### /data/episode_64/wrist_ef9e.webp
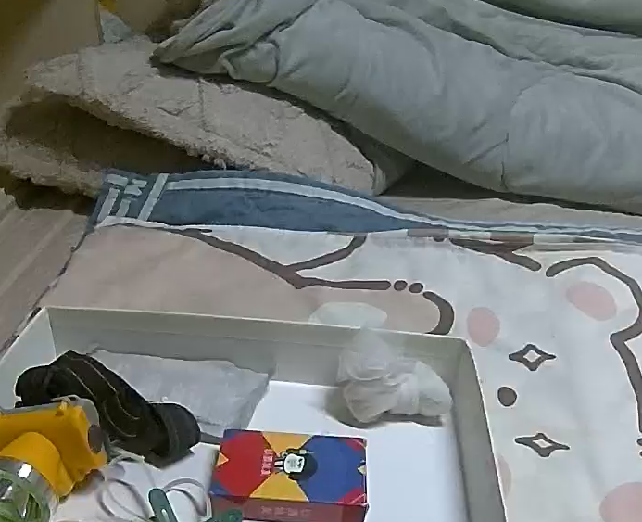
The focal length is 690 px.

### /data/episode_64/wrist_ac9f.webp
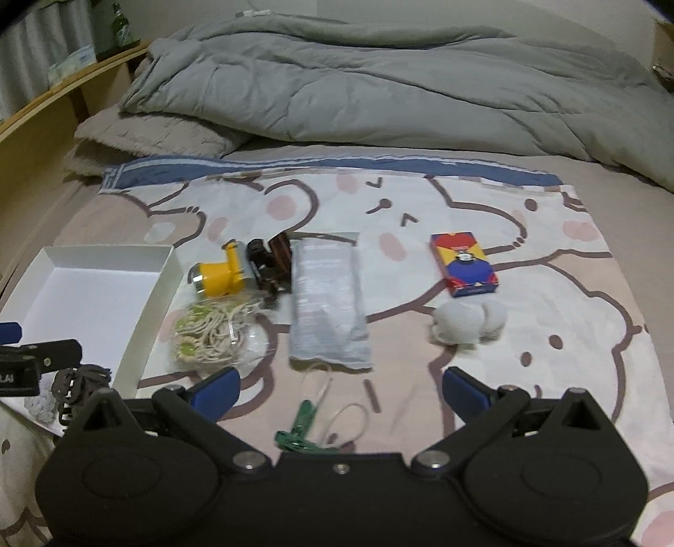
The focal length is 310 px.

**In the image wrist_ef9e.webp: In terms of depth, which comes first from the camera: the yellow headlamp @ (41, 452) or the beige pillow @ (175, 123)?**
The yellow headlamp

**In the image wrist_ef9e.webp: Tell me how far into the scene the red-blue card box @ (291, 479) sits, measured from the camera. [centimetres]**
38.4 centimeters

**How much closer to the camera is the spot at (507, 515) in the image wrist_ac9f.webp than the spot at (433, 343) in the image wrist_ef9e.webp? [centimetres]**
44.9 centimeters

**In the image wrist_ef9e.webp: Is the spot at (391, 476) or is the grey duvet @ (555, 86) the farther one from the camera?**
The grey duvet @ (555, 86)

